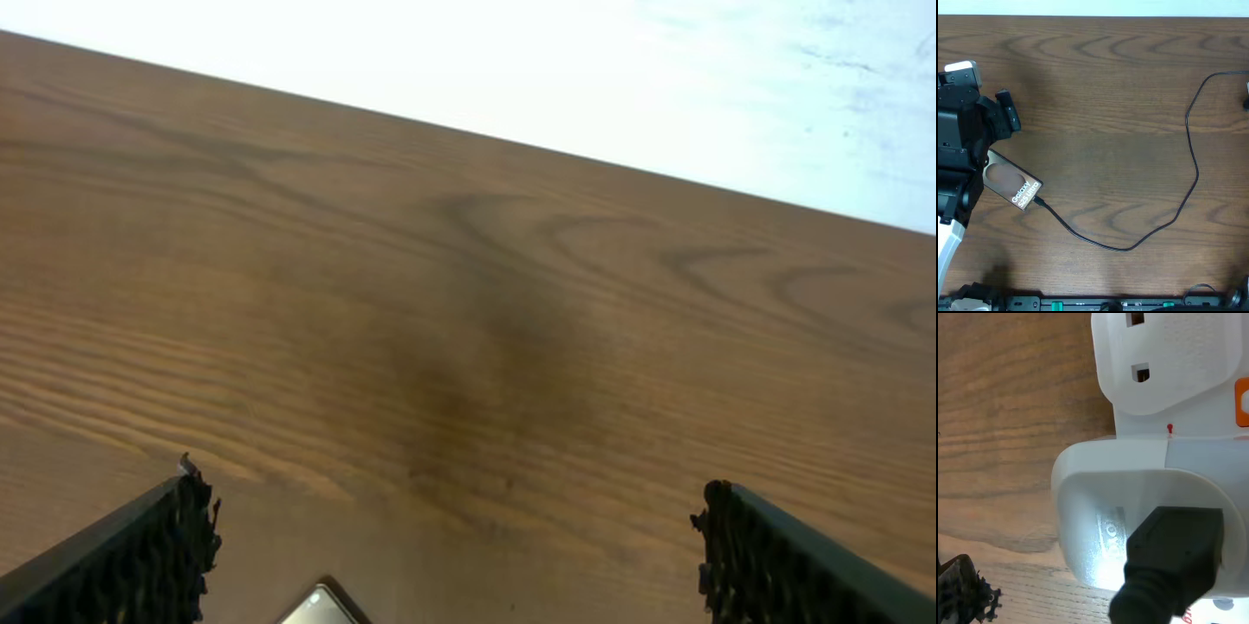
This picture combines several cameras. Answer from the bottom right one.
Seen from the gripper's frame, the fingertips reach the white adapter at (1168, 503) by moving 0.016 metres right, 0.033 metres up and 0.010 metres back.
